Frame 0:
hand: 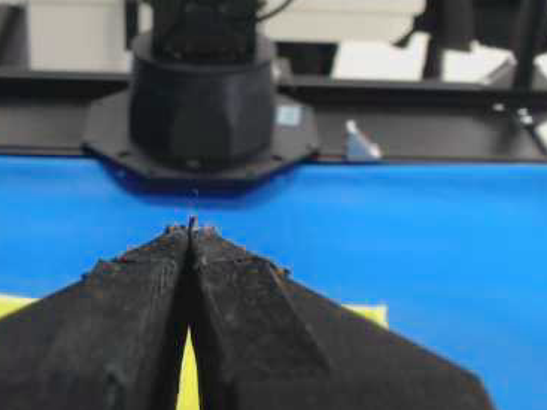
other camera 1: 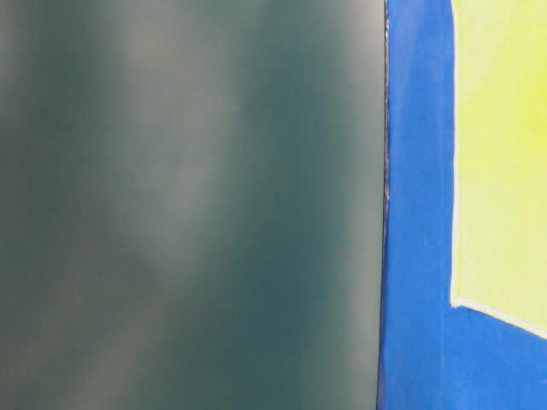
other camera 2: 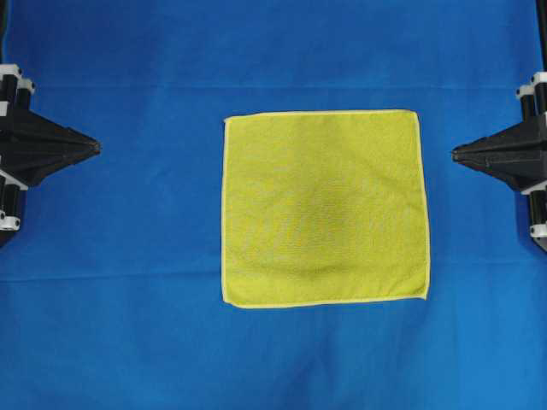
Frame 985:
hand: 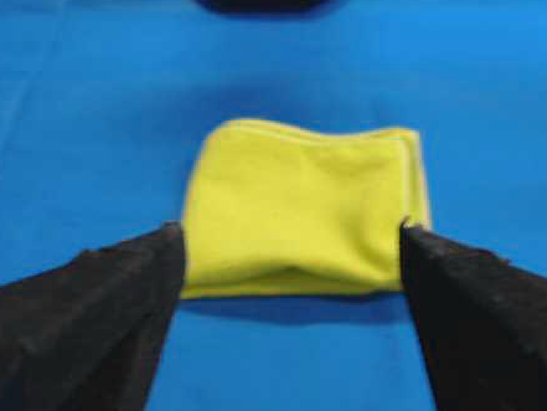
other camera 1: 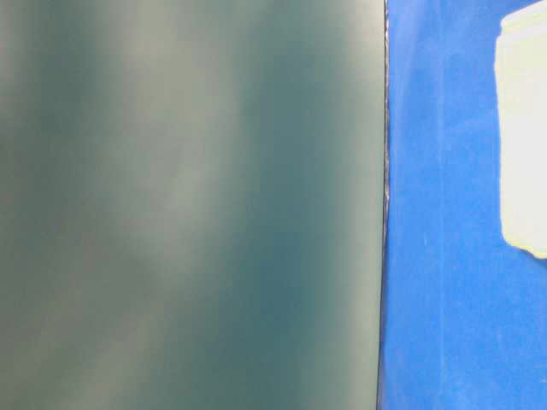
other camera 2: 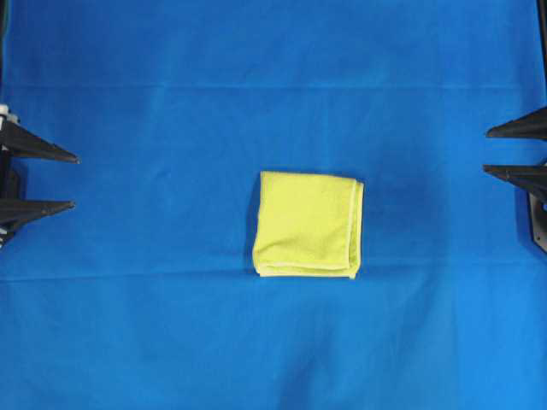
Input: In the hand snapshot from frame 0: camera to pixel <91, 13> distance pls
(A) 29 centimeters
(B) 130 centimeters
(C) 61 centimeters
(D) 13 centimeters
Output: (B)
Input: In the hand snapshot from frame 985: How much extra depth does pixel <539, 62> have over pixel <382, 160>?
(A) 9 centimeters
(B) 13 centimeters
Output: (B)
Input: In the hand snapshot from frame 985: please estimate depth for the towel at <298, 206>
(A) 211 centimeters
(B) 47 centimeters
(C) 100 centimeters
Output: (B)
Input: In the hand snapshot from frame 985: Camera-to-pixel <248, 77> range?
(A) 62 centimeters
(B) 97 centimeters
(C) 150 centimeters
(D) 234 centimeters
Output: (A)
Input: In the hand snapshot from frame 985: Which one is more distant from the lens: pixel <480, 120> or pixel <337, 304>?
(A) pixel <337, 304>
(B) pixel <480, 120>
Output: (B)
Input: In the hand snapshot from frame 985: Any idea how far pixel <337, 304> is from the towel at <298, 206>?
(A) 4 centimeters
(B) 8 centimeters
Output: (B)
